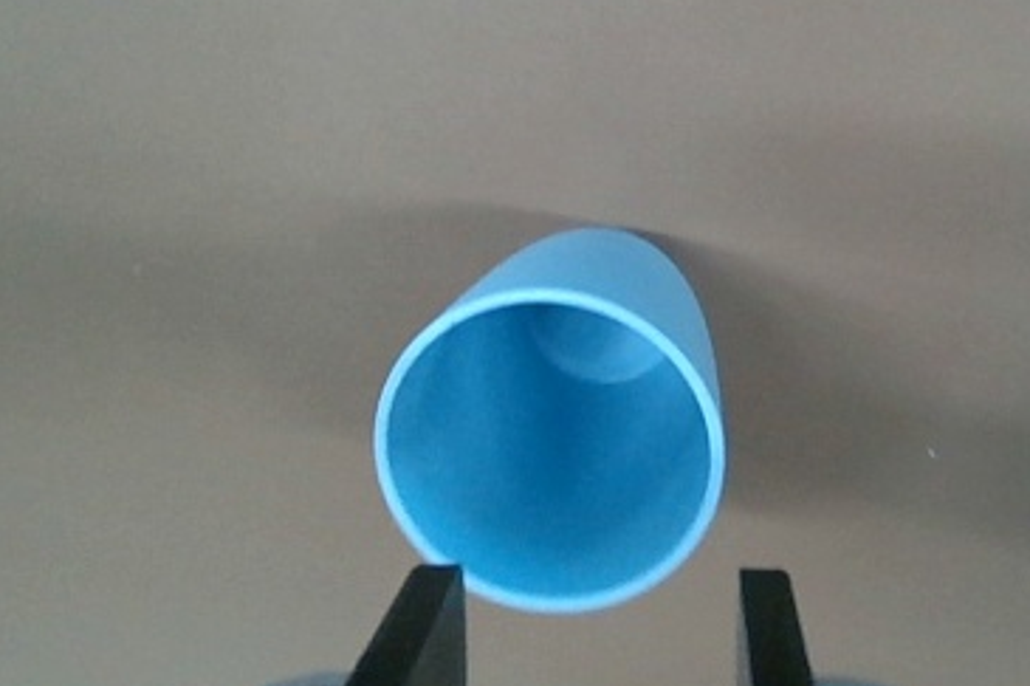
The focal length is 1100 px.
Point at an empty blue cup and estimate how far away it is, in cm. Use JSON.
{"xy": [557, 444], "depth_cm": 31.8}
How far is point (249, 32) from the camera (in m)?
0.329
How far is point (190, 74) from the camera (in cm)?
33.3
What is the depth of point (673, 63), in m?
0.324
